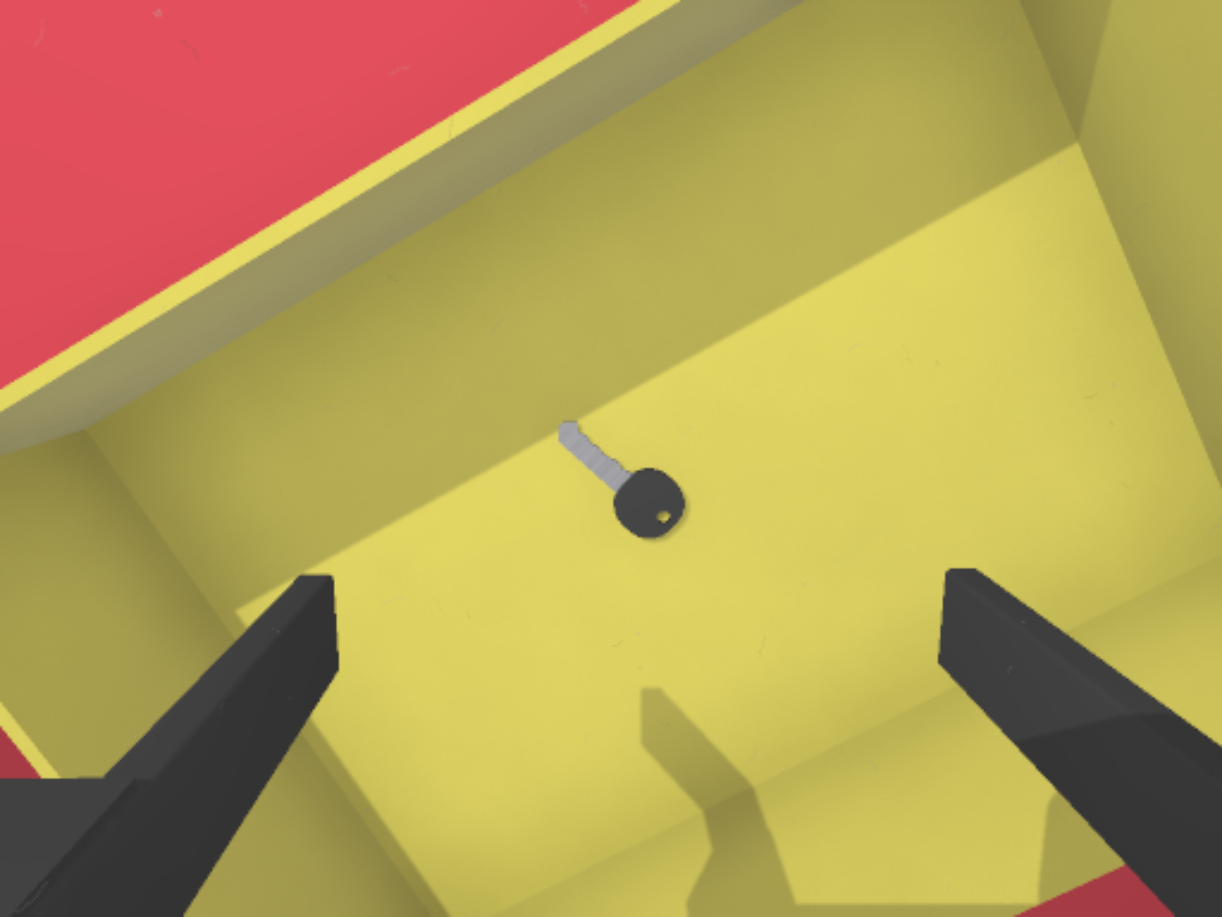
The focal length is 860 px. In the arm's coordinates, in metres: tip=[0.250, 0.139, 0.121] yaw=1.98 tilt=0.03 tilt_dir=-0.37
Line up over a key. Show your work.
Key: at (628, 488)
Where the gripper would land: (626, 475)
Gap right in the image ≈ 0.001 m
Gap up in the image ≈ -0.004 m
Image right, in the arm's axes = (cos(yaw), sin(yaw)) = (cos(1.98), sin(1.98)) = (-0.398, 0.917)
Image up, in the arm's axes = (-sin(yaw), cos(yaw)) = (-0.917, -0.398)
Move = gap right · image right + gap up · image up = 0.001 · (-0.398, 0.917) + (-0.004) · (-0.917, -0.398) = (0.003, 0.003) m
Goal = tip + move = (0.250, 0.139) + (0.003, 0.003) = (0.253, 0.142) m
Length of the move = √(0.003² + 0.003²) = 0.004 m
Lined up before the move (within 0.02 m)? 0.004 < 0.02, so yes
